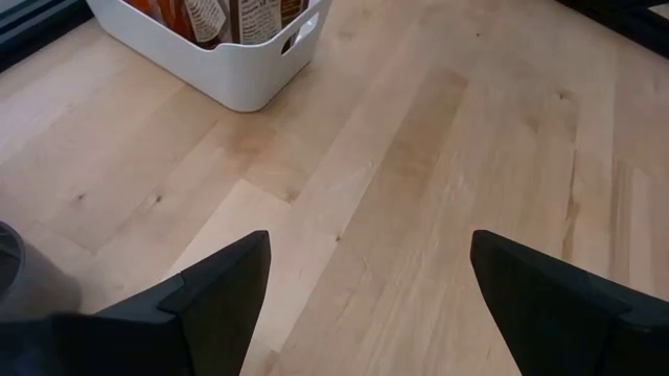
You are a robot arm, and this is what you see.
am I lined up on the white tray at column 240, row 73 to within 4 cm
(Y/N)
N
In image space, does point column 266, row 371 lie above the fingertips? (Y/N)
N
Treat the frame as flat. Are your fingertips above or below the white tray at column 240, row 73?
below
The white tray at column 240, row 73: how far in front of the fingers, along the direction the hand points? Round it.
7 in
